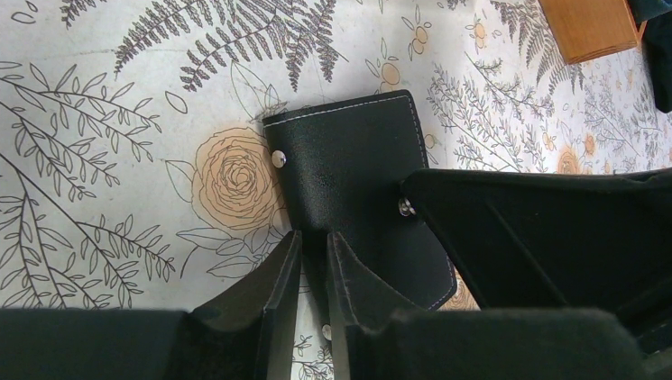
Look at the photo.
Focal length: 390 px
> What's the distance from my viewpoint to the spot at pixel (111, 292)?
11.6 cm.
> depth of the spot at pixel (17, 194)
10.3 cm.
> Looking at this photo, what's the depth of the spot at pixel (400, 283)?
17.7 cm.
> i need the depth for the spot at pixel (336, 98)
17.5 cm.
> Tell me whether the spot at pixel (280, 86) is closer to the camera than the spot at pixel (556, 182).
No.
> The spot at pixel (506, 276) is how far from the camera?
13.5 cm.
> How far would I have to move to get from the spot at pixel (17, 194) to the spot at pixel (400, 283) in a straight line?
14.5 cm.
